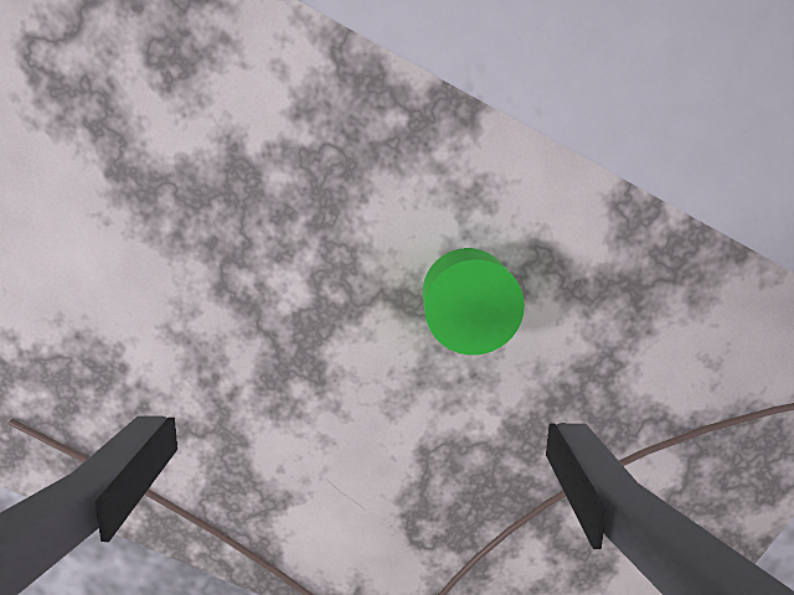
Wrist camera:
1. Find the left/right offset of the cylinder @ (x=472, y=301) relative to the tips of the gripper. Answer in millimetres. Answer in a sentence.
Relative to the jaws, the side-to-side position of the cylinder @ (x=472, y=301) is 38 mm to the right.
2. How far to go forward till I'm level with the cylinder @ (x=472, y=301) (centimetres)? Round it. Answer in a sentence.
In the gripper's forward direction, the gap from the tips to the cylinder @ (x=472, y=301) measures 8 cm.
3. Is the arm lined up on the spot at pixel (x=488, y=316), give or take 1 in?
No.
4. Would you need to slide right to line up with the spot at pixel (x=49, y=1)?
No.
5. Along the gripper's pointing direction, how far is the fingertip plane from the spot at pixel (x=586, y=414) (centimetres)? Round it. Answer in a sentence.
Along the tool axis, the spot at pixel (x=586, y=414) sits beyond the tool tip by 10 cm.
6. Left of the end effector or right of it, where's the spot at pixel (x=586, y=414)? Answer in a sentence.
In the photo, the spot at pixel (x=586, y=414) is found to the right of the gripper.
